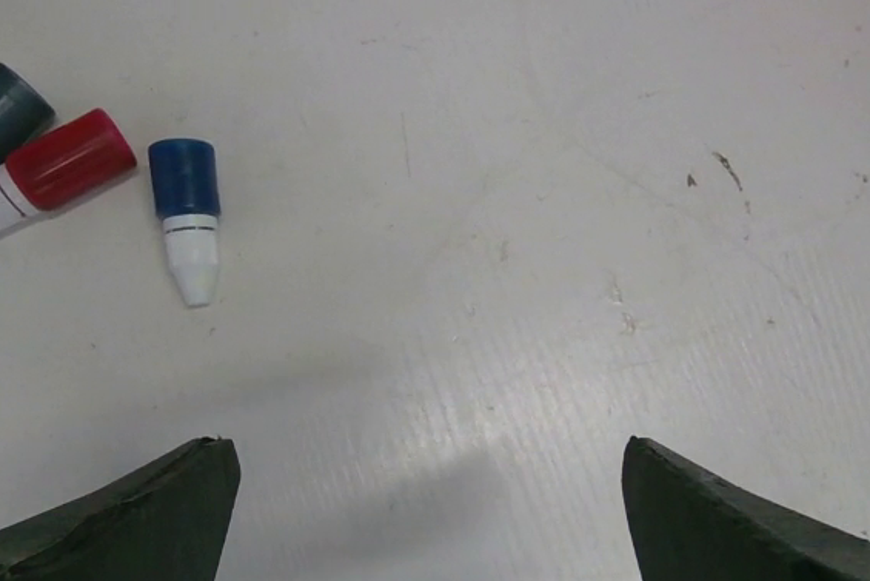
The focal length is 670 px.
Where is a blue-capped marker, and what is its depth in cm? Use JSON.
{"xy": [180, 157], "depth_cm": 20.8}
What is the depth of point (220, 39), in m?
0.234
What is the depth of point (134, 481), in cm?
11.2
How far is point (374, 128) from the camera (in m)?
0.237
